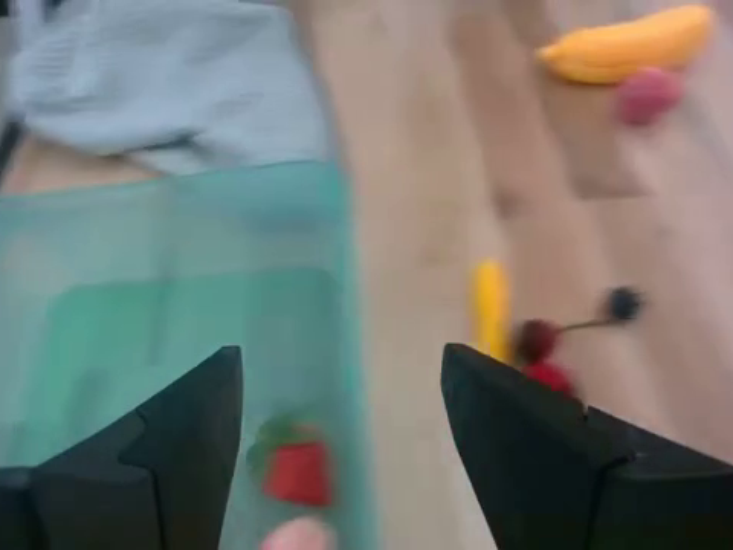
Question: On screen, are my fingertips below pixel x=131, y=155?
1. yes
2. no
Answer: 1

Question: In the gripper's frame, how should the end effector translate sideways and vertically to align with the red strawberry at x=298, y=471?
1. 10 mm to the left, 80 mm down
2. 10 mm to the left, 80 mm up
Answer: 1

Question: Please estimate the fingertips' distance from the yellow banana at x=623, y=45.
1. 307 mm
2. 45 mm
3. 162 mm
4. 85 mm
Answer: 1

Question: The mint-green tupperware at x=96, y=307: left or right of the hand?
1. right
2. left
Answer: 2

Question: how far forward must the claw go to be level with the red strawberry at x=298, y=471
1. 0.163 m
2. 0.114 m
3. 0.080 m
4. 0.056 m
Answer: 4

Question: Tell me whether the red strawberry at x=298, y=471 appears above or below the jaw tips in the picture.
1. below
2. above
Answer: 1

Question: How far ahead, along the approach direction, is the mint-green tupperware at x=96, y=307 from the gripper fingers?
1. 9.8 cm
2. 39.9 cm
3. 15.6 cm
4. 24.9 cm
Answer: 3

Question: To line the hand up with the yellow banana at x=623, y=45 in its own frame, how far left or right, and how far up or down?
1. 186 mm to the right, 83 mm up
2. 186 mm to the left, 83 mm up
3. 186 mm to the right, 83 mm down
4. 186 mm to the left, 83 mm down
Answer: 1

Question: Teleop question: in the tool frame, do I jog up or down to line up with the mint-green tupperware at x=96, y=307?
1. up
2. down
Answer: 2

